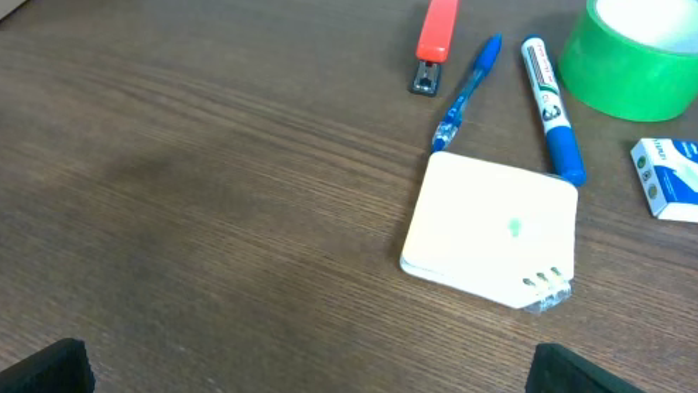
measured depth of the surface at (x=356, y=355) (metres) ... 0.21
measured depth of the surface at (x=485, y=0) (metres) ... 0.41
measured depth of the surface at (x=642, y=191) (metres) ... 0.28
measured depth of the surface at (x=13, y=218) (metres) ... 0.24
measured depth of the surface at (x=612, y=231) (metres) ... 0.26
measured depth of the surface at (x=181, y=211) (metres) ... 0.25
